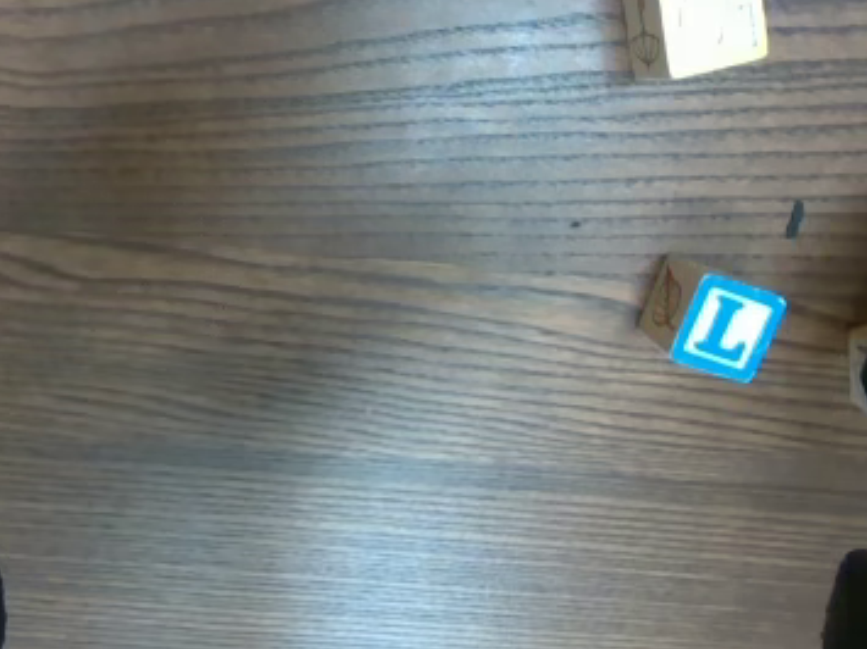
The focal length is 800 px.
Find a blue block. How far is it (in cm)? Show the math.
Pixel: (733, 313)
Edge pixels: (710, 371), (746, 285)
Size in pixels = sqrt((746 - 710)^2 + (371 - 285)^2) = 93 px
True size: about 2.9 cm
Depth = focal length * true size / size in pixels = 800 * 2.9 / 93 = 24.9 cm
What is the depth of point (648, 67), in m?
0.244
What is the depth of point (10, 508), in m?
0.285
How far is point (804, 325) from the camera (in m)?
0.286
